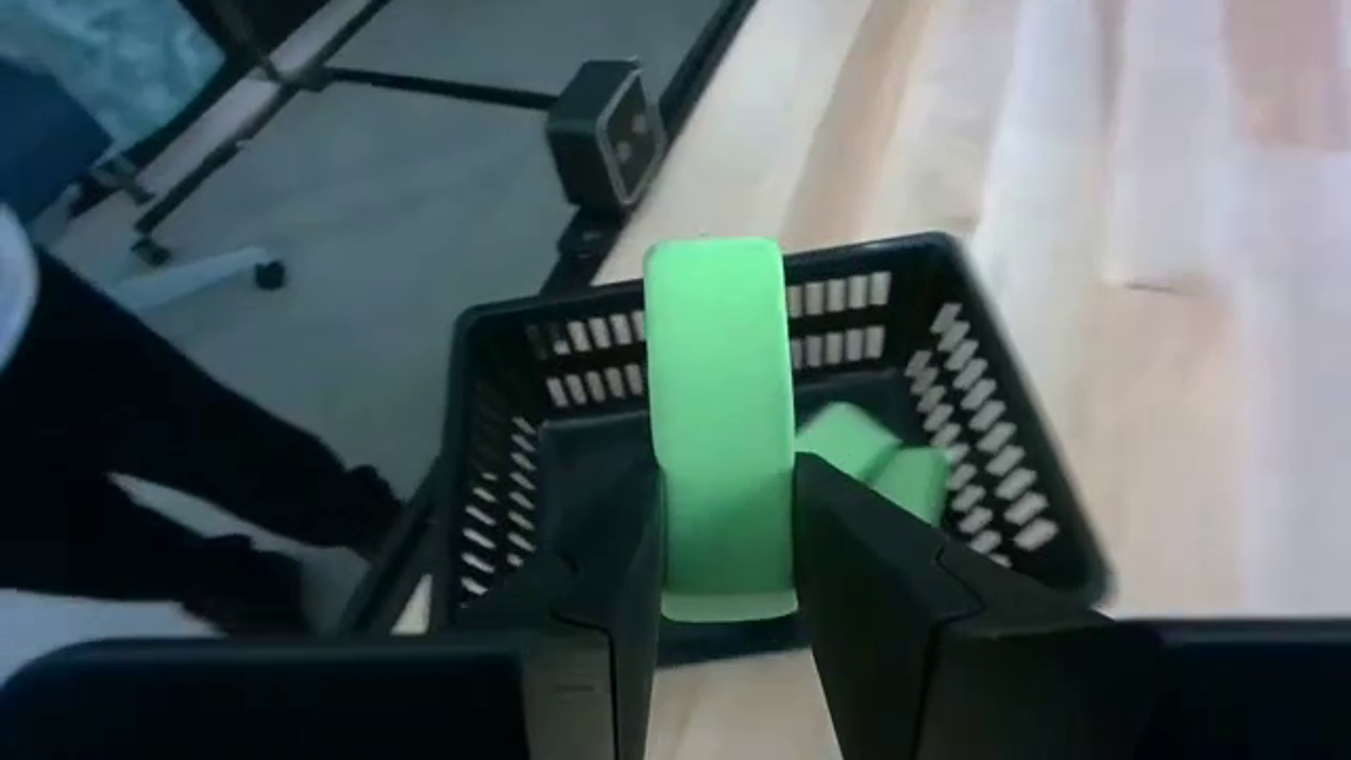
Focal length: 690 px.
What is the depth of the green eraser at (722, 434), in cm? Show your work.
True size ≈ 5.5 cm
Edge pixels: (714, 239), (730, 619)
Apparent size = sqrt((730 - 714)^2 + (619 - 239)^2) = 380 px
Depth = focal length * true size / apparent size = 690 * 5.5 / 380 = 10.0 cm
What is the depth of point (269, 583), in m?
1.047
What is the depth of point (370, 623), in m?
0.219
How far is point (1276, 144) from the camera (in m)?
0.280
